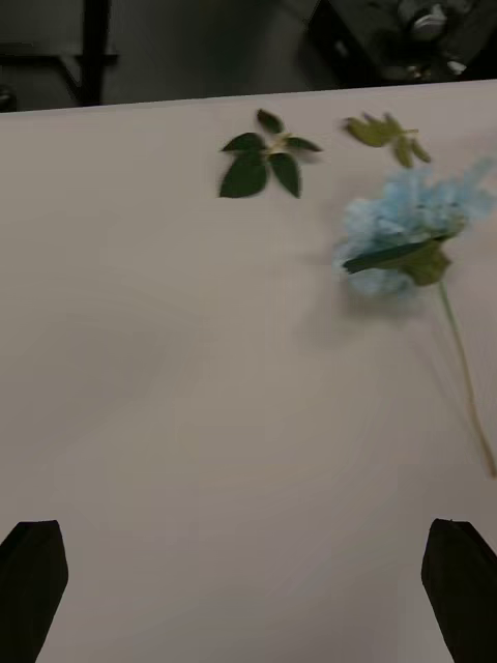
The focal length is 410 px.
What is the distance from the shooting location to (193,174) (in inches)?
15.85

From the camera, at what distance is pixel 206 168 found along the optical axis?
0.41 meters

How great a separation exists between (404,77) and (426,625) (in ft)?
7.53

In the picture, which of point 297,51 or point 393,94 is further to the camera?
point 297,51

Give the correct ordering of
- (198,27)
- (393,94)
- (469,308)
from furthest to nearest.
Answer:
1. (198,27)
2. (393,94)
3. (469,308)

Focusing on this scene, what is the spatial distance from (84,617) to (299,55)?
244.6cm

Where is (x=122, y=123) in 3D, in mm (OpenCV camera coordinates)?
(-121, -203, 394)

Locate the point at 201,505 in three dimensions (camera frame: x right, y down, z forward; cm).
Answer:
(-3.1, 12.2, 28.4)

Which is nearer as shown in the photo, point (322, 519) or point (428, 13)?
point (322, 519)

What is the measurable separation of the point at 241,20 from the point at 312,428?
2301mm

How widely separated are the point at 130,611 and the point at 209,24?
2269 millimetres

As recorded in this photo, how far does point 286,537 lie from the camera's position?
298mm

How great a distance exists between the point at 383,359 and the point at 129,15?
6.332ft

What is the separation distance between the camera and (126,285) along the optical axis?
0.33 metres

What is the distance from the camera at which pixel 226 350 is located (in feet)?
1.11

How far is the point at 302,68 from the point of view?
6.624ft

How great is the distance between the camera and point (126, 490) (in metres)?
0.27

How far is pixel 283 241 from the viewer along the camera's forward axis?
413 mm

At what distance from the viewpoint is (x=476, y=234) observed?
0.56 m

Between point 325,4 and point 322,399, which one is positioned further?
point 325,4

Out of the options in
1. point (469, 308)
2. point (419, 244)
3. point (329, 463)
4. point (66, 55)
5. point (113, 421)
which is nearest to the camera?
point (113, 421)

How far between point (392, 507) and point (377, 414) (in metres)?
0.08

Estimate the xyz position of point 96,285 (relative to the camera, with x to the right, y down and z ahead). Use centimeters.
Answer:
(-11.7, -3.6, 31.8)
